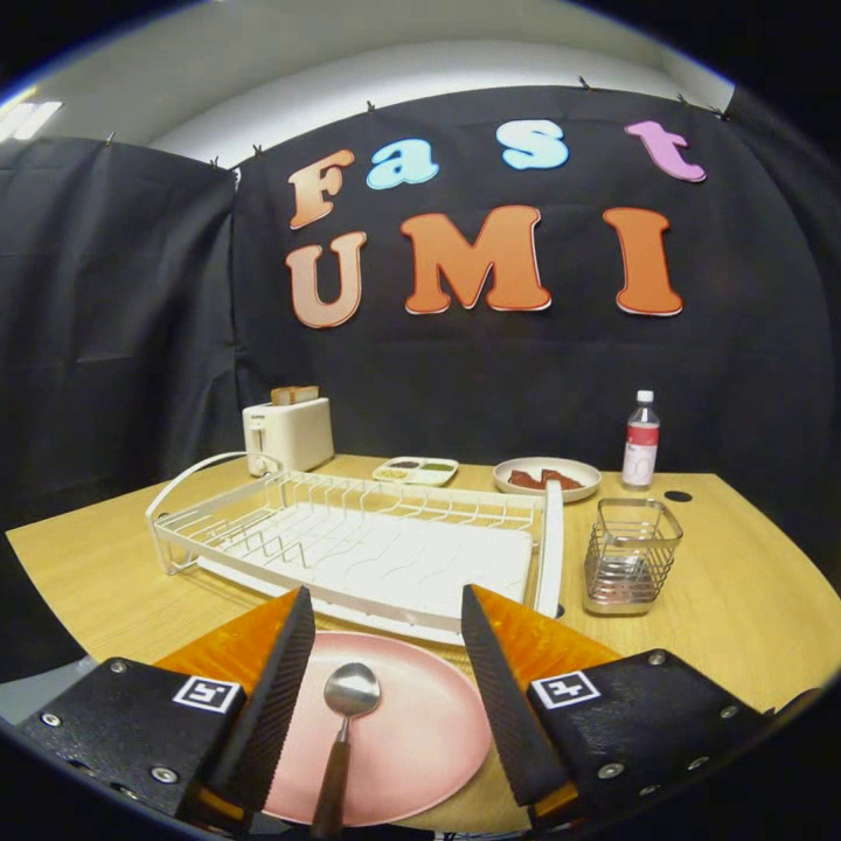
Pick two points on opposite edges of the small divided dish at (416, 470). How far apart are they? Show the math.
True size ≈ 16.4 cm
Opposite edges: (377, 468), (455, 474)
Size in pixels = √((455 − 377)² + (474 − 468)²) = 78 px
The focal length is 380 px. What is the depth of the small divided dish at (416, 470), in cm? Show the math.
Distance from the camera = focal length × true size ÷ size in pixels = 380 × 16.4 ÷ 78 = 79.9 cm
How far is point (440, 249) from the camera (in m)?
0.823
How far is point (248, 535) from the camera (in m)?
0.466
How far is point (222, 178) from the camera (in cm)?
101.5
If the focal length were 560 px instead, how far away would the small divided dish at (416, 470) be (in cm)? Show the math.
Distance from the camera = focal length × true size ÷ size in pixels = 560 × 16.4 ÷ 78 = 117.7 cm
